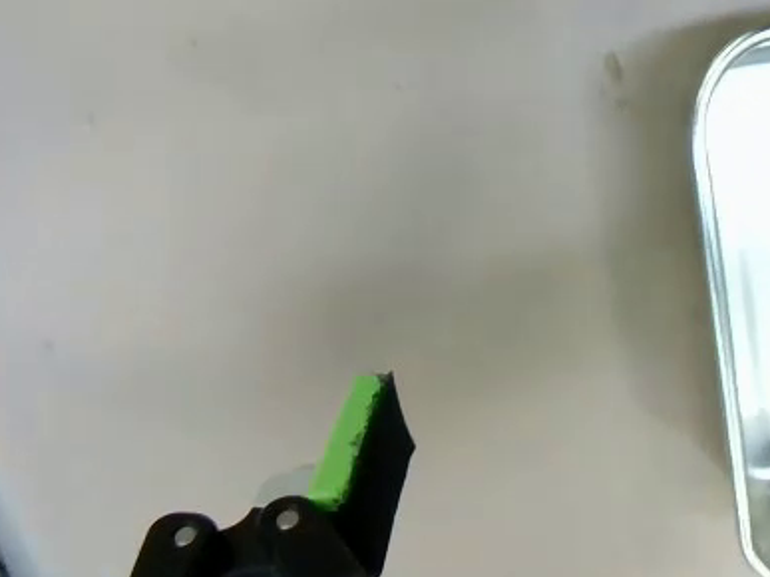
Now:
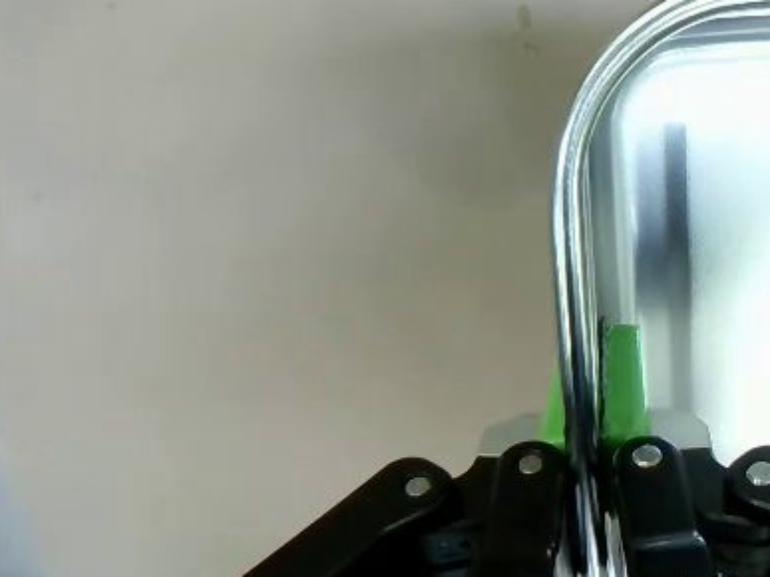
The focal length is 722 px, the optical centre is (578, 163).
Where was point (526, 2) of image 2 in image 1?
[613, 50]
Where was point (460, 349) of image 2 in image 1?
[581, 467]
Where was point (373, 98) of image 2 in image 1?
[437, 193]
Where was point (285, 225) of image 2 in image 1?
[351, 357]
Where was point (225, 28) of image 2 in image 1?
[235, 127]
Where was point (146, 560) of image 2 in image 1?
out of view
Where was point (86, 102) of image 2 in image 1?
[83, 234]
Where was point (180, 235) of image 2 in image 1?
[224, 380]
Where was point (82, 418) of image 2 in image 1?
hidden
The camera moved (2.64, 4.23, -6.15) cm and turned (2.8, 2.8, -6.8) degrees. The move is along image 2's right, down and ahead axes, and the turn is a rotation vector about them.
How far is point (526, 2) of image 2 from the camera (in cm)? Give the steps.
Match in image 1: (613, 50)
Lens distortion: small
With the camera's turn undone = (613, 50) rotated by (-2.8, -2.8, 6.8) degrees = (589, 89)
Disparity in y = 89 - 2 = 87 px
Pixels from centre = 89 - 163 = -74 px
Depth = (focal length · move down - pixels from centre · move ahead) / disparity = (722 · 4.23 - (-74) · (-6.15)) / 87 = (3054.06 - 455.1) / 87 = 2598.96 / 87 = 29.9 cm
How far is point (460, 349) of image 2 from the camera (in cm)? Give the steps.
Match in image 1: (581, 467)
Lens distortion: too large to triangulate
Depth by eye ≈ 30.8 cm
